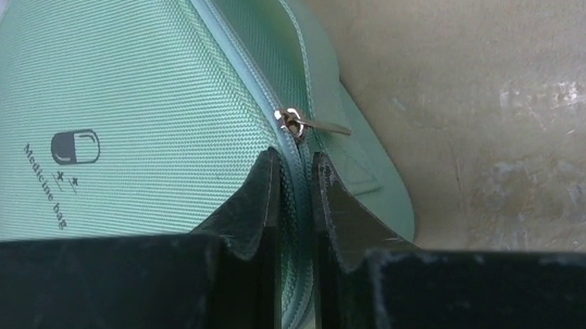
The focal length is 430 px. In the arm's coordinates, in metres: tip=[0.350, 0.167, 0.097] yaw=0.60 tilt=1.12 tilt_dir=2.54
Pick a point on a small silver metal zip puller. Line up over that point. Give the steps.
Small silver metal zip puller: at (290, 121)
Where the gripper would land: (373, 163)
Offset right in the picture ≈ 0.005 m, after correcting for the viewing angle (in raw pixels, the point is left of the landing spot)
Offset up in the picture ≈ 0.014 m
Picture right, in the arm's axes = (cos(yaw), sin(yaw)) = (cos(0.60), sin(0.60)) = (0.825, 0.565)
Picture up, in the arm's axes = (-sin(yaw), cos(yaw)) = (-0.565, 0.825)
Move = offset right × picture right + offset up × picture up = 0.005 × (0.825, 0.565) + 0.014 × (-0.565, 0.825) = (-0.004, 0.014) m
New position = tip + move = (0.350, 0.167) + (-0.004, 0.014) = (0.346, 0.181) m
Distance to move = √((-0.004)² + 0.014²) = 0.015 m
Lined up before the move (within 0.02 m)? 0.015 < 0.02, so yes
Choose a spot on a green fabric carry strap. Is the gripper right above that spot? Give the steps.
Green fabric carry strap: at (320, 61)
Where the gripper would land: (373, 163)
Offset right in the picture ≈ -0.001 m
Offset up in the picture ≈ 0.039 m
Picture right, in the arm's axes = (cos(yaw), sin(yaw)) = (cos(0.60), sin(0.60)) = (0.825, 0.565)
Picture up, in the arm's axes = (-sin(yaw), cos(yaw)) = (-0.565, 0.825)
Move = offset right × picture right + offset up × picture up = -0.001 × (0.825, 0.565) + 0.039 × (-0.565, 0.825) = (-0.023, 0.032) m
New position = tip + move = (0.350, 0.167) + (-0.023, 0.032) = (0.327, 0.199) m
Distance to move = √((-0.023)² + 0.032²) = 0.039 m
Lined up (within 0.02 m)? 0.039 ≥ 0.02, so no
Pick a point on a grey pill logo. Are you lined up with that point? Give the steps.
Grey pill logo: at (73, 148)
Where the gripper would land: (373, 163)
Offset right in the picture ≈ -0.117 m
Offset up in the picture ≈ 0.006 m
Picture right, in the arm's axes = (cos(yaw), sin(yaw)) = (cos(0.60), sin(0.60)) = (0.825, 0.565)
Picture up, in the arm's axes = (-sin(yaw), cos(yaw)) = (-0.565, 0.825)
Move = offset right × picture right + offset up × picture up = -0.117 × (0.825, 0.565) + 0.006 × (-0.565, 0.825) = (-0.100, -0.061) m
New position = tip + move = (0.350, 0.167) + (-0.100, -0.061) = (0.250, 0.106) m
Distance to move = √((-0.100)² + (-0.061)²) = 0.117 m
Lined up (within 0.02 m)? 0.117 ≥ 0.02, so no
